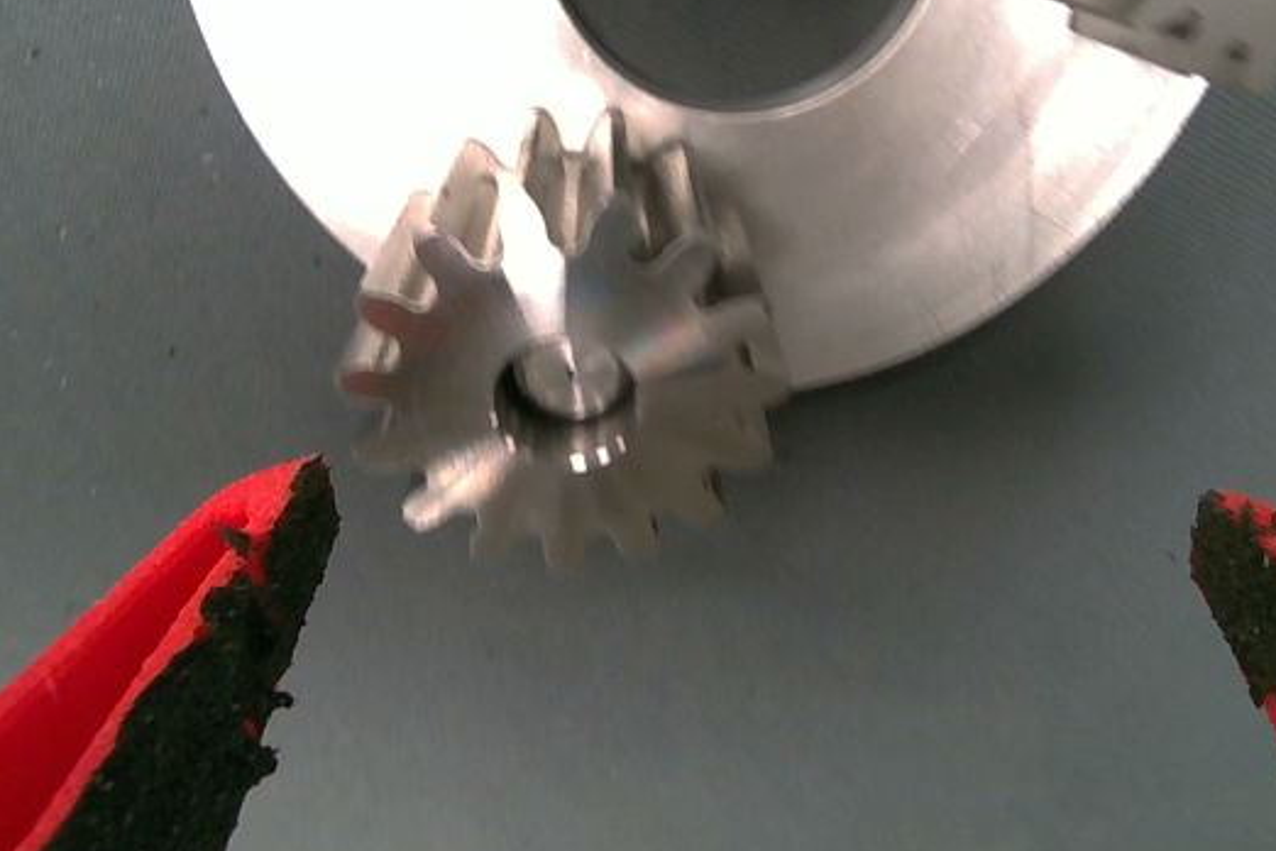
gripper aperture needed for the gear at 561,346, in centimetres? approximately 4.4 cm
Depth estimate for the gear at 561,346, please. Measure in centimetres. approximately 10.5 cm
